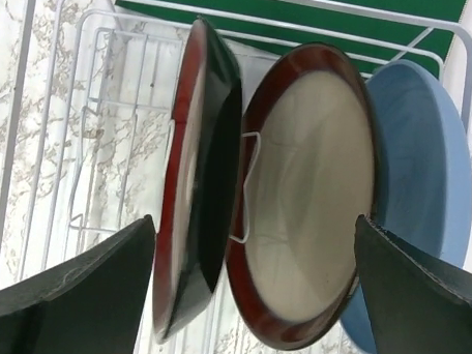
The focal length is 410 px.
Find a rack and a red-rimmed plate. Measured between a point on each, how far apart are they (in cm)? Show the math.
Rack: pixel (90, 134), depth ≈ 36.5 cm
Red-rimmed plate: pixel (308, 186), depth ≈ 26.0 cm
Gap across the image ≈ 18.9 cm
Depth gap = 36.5 - 26.0 = 10.5 cm
Total distance = sqrt(gap across the image^2 + depth gap^2) = sqrt(18.9^2 + 10.5^2) = 21.6 cm
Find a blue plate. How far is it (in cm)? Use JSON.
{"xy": [423, 192], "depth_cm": 22.3}
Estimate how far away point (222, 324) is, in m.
0.38
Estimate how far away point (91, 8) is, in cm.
36.6
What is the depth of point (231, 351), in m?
0.38
